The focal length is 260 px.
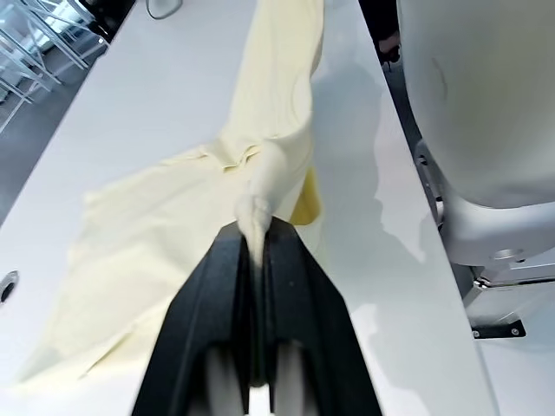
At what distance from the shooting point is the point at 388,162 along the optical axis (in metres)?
0.24

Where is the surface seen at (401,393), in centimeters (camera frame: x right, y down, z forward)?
(7.3, 10.2, 15.3)

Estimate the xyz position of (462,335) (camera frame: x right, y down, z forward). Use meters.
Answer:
(0.110, 0.069, 0.156)

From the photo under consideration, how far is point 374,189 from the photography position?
229 mm

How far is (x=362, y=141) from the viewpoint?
0.26m

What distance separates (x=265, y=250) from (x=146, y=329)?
0.710ft

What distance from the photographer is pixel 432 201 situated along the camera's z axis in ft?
0.68

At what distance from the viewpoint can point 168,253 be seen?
0.889 ft

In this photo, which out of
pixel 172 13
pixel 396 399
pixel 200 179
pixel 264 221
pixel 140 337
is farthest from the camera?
pixel 172 13

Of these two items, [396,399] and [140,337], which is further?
[140,337]

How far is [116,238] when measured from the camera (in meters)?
0.32

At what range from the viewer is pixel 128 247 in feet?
0.99

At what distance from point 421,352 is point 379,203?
0.370 ft

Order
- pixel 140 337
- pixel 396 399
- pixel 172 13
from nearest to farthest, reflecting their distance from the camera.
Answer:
1. pixel 396 399
2. pixel 140 337
3. pixel 172 13

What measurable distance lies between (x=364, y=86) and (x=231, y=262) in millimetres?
307

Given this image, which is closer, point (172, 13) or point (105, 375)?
point (105, 375)

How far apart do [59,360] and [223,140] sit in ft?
0.96

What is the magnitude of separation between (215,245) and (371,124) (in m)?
0.25

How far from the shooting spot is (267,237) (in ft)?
0.24

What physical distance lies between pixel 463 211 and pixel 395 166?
64mm

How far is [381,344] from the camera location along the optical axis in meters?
0.17

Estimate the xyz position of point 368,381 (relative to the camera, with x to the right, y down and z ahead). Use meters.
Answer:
(0.018, 0.032, 0.051)

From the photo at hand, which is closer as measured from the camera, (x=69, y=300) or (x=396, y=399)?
(x=396, y=399)
